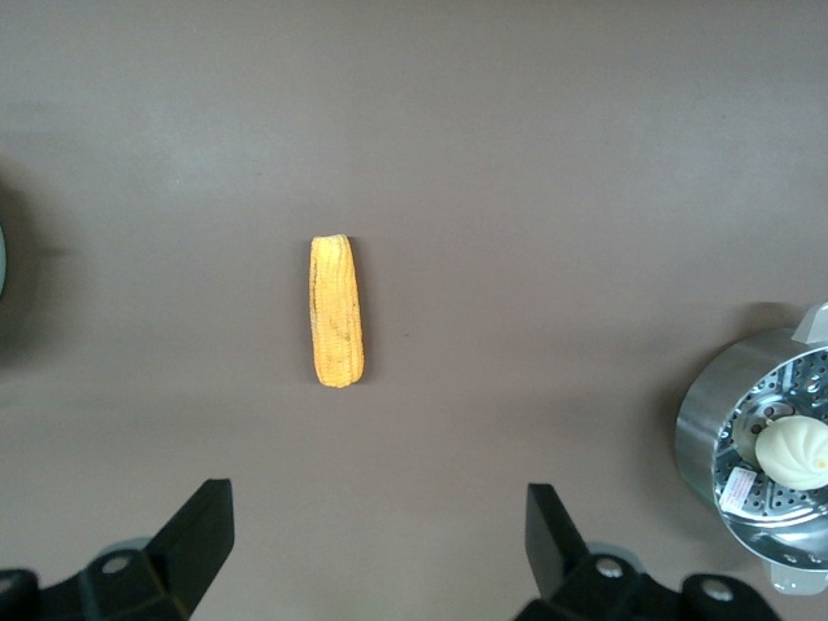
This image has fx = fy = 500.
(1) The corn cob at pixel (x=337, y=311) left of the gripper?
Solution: Yes
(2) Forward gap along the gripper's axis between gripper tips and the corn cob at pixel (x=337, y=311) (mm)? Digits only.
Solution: 337
